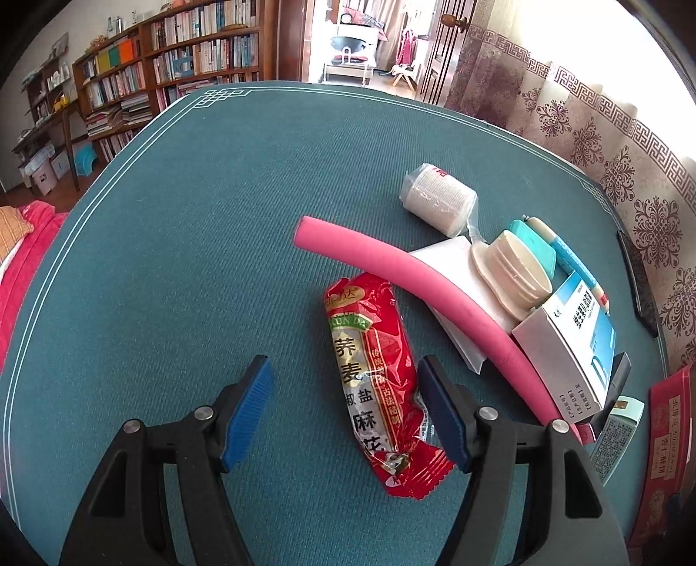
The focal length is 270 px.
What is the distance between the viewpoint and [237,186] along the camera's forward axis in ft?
0.606

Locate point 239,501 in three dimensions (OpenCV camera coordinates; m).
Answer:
(-0.049, 0.098, 0.089)

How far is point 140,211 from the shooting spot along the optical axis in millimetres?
167

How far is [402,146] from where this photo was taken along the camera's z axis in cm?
23.6

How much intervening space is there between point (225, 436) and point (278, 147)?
23.2 centimetres

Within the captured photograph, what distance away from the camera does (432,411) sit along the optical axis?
0.308 ft

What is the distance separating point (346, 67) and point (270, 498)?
371.0cm

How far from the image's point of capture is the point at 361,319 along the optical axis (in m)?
0.117

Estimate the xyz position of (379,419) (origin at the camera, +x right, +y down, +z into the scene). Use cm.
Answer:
(1.4, 5.1, 9.7)

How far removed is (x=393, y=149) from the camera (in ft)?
0.757

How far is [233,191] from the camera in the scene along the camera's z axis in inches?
7.16

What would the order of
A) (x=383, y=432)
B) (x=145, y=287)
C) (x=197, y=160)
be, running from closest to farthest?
(x=383, y=432) < (x=145, y=287) < (x=197, y=160)

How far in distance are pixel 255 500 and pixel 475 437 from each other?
0.327ft

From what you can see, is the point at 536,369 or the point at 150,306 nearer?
the point at 536,369

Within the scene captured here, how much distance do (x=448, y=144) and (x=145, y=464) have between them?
34.6 cm

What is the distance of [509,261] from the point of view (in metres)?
0.129

